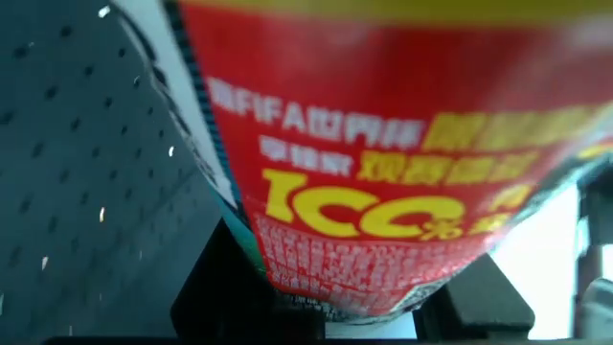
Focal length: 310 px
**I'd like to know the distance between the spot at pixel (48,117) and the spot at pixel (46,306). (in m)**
Around 0.135 metres

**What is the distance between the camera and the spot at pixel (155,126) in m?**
Around 0.246 metres

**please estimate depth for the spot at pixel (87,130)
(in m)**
Around 0.200 metres

